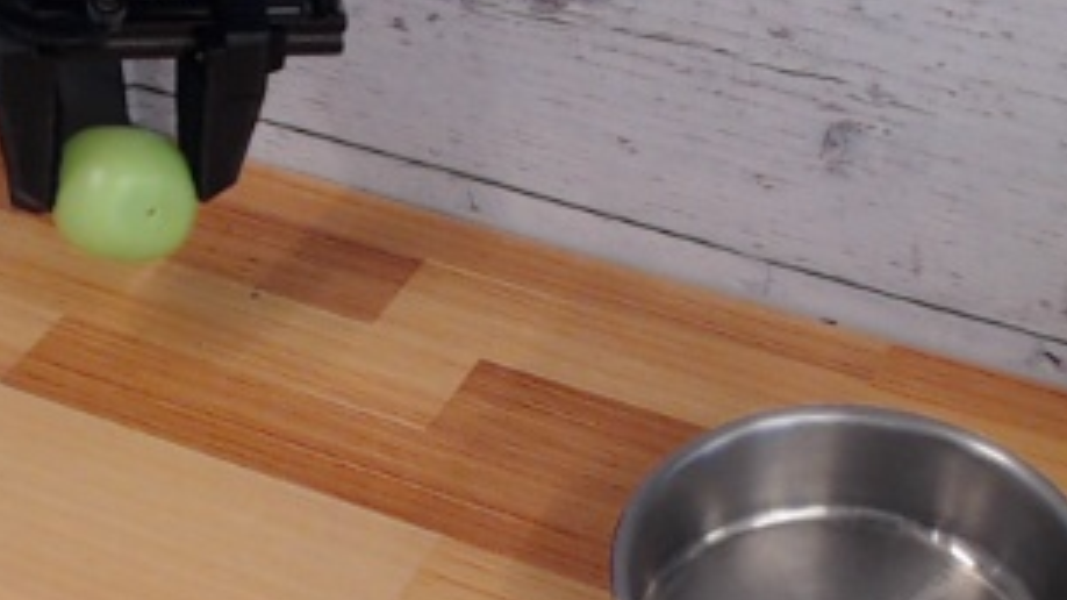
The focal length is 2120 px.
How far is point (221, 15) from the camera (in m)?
0.490
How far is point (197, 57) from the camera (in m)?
0.510
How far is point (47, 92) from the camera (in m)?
0.482
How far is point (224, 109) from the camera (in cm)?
49.9
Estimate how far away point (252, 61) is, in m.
0.489
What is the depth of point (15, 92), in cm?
48.0
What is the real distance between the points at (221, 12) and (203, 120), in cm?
2.8
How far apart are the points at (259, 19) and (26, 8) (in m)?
0.053
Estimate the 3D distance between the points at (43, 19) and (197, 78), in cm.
4.6
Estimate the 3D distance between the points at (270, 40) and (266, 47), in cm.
0.2
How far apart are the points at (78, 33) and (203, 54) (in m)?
0.029
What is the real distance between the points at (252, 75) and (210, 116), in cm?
1.5
